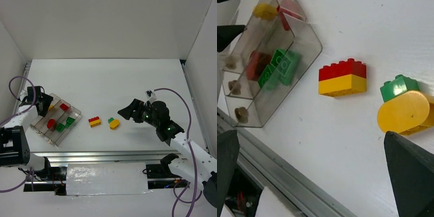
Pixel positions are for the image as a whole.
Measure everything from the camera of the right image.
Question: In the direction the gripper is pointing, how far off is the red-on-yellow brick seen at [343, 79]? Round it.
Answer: Around 0.16 m.

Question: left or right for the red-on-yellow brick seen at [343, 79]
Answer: Right.

